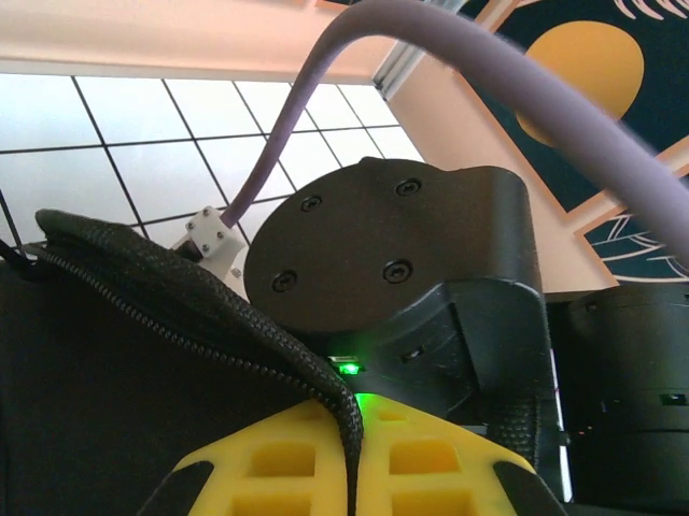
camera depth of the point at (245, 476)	62 millimeters.
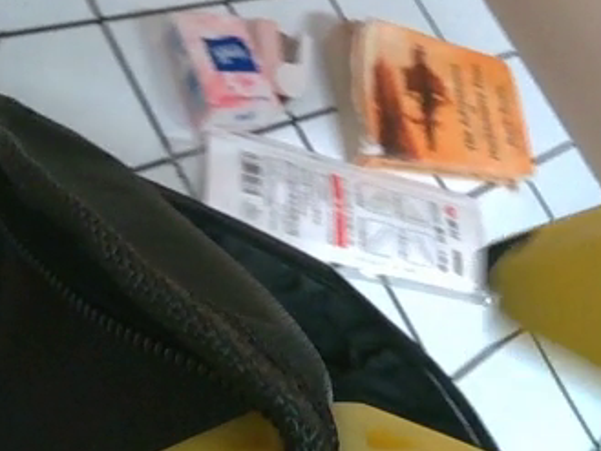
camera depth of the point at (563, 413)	519 millimeters.
